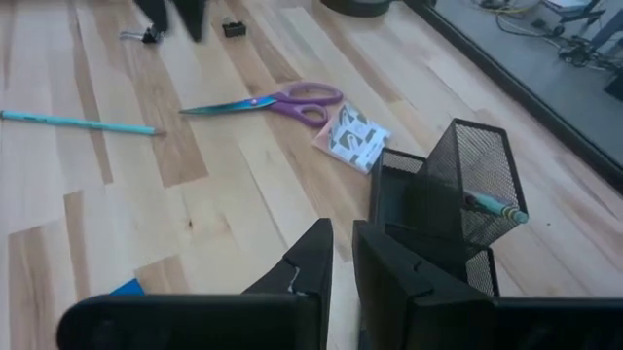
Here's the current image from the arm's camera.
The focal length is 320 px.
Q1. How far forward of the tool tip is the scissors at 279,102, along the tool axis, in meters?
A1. 0.325m

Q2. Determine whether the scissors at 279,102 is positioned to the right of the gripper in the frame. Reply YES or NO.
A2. NO

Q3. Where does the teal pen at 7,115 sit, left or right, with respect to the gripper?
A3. Left

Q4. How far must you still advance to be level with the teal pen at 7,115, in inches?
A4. 9.7in

